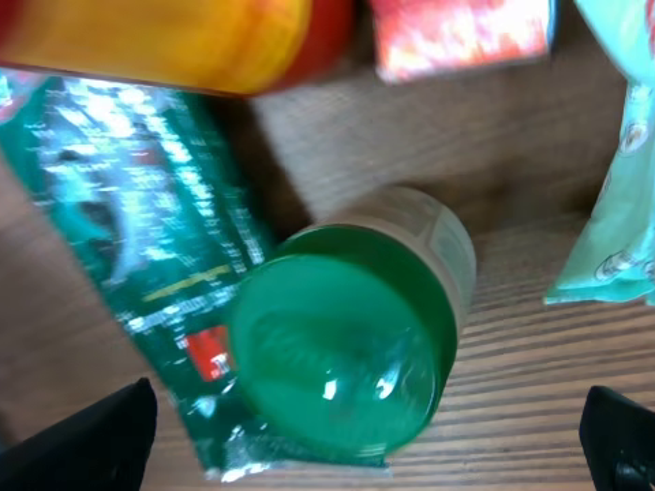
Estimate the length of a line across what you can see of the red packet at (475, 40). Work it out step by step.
Real span ≈ 5.3 cm
Edge pixels: (378, 40), (550, 40)
Apparent span = 550 − 378 = 172 px
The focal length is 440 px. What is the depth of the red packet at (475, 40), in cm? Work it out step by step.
Distance from the camera = focal length × real span ÷ apparent span = 440 × 5.3 ÷ 172 = 13.6 cm
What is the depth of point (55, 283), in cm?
28.4
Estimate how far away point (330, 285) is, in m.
0.11
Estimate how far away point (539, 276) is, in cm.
17.9
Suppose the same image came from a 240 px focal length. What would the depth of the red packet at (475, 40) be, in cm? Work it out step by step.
Distance from the camera = focal length × real span ÷ apparent span = 240 × 5.3 ÷ 172 = 7.4 cm
